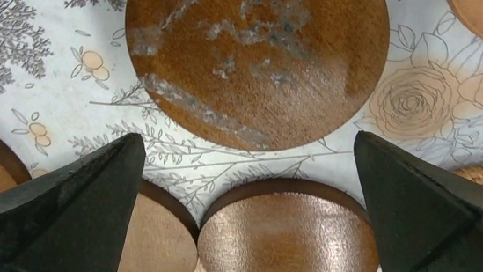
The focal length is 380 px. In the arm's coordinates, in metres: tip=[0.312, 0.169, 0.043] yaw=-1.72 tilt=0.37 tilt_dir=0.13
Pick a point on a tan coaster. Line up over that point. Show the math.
Tan coaster: at (259, 24)
Spot straight below the gripper: (255, 105)
Gap right in the picture ≈ 0.001 m
Gap up in the picture ≈ 0.039 m
Picture right, in the arm's axes = (cos(yaw), sin(yaw)) = (cos(-1.72), sin(-1.72)) = (-0.149, -0.989)
Picture up, in the arm's axes = (-sin(yaw), cos(yaw)) = (0.989, -0.149)
Move = gap right · picture right + gap up · picture up = 0.001 · (-0.149, -0.989) + 0.039 · (0.989, -0.149) = (0.038, -0.007) m
Target = tip + move = (0.312, 0.169) + (0.038, -0.007) = (0.350, 0.162) m
Length of the move = √(0.038² + (-0.007)²) = 0.039 m
Already lined up (within 0.02 m)? 0.039 ≥ 0.02, so no
